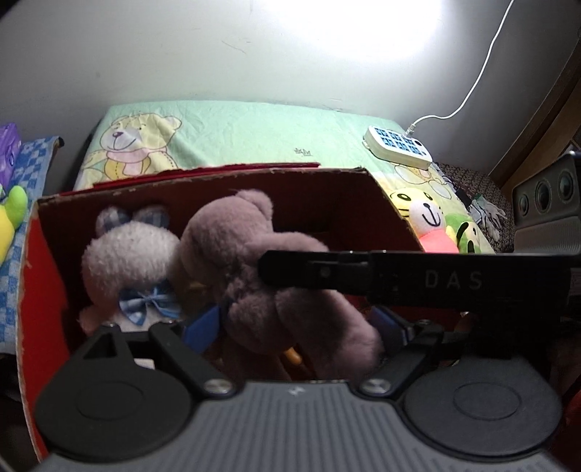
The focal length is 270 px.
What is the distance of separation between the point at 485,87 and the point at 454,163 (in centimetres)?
40.3

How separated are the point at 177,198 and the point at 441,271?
0.581ft

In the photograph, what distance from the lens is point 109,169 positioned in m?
0.315

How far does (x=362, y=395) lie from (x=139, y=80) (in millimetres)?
605

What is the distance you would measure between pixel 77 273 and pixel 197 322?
0.514ft

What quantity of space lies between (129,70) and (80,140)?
204mm

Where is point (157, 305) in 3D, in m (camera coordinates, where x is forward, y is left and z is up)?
(0.149, 0.089, -0.040)

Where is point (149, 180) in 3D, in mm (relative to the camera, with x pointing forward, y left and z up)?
(165, 104, 42)

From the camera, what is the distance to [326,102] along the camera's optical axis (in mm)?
622

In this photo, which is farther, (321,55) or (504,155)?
(504,155)

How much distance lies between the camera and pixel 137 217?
0.167 m

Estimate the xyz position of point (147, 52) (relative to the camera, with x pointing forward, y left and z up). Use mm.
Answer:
(362, 293, 365)

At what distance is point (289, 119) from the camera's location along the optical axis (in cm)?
53.8

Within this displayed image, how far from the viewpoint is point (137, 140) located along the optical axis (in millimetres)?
364

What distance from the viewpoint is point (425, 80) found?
2.073 ft

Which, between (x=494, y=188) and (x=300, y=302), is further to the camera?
(x=494, y=188)

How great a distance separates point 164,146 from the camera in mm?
375

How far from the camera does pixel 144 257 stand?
0.481ft

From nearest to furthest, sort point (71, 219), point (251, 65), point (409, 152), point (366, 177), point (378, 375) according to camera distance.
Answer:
point (378, 375)
point (71, 219)
point (366, 177)
point (251, 65)
point (409, 152)

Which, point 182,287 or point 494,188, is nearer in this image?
point 182,287

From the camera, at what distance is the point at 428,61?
575 millimetres

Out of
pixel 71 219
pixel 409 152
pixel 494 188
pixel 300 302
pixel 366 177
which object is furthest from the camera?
pixel 494 188

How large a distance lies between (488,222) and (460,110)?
0.418 m
